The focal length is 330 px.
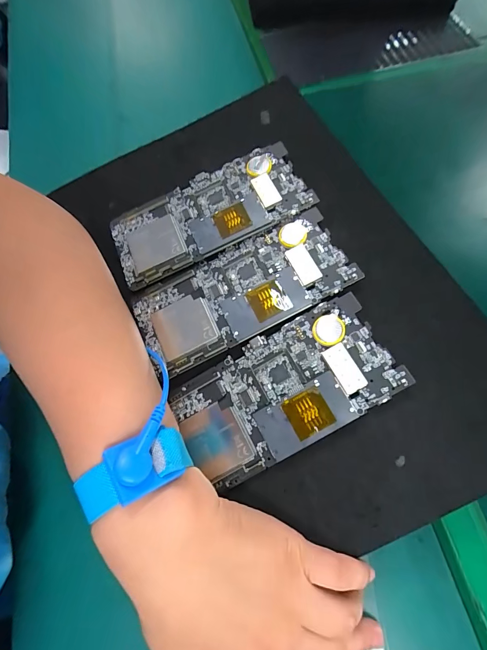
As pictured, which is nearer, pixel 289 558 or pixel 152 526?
pixel 152 526

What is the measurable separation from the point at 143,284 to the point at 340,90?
301 millimetres

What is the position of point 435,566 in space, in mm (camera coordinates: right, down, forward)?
(133, 168, 229)

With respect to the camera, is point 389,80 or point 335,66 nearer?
point 389,80

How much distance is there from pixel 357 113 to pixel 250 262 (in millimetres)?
301

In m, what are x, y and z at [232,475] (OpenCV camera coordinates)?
(-0.007, 0.094, 0.206)

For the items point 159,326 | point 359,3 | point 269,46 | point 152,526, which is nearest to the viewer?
point 152,526

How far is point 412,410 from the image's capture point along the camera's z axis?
19.9cm

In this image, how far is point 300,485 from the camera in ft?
0.665

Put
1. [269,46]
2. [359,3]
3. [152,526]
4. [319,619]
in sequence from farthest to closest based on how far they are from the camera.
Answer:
[269,46] → [359,3] → [319,619] → [152,526]

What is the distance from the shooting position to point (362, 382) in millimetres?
202

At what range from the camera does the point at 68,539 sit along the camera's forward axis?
0.238 m

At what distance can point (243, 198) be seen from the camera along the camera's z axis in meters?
0.253

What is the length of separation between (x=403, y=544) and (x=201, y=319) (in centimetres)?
22.1

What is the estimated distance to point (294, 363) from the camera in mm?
216

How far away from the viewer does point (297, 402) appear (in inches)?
8.12

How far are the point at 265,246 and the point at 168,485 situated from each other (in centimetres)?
16.8

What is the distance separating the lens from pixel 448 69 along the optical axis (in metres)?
0.354

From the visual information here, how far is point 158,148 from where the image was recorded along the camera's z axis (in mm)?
290

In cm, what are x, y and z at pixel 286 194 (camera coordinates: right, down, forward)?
(3.3, -9.8, 24.8)

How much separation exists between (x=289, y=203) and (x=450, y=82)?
0.996 feet

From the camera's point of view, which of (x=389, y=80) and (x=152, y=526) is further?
(x=389, y=80)

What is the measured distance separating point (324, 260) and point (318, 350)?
6.4cm
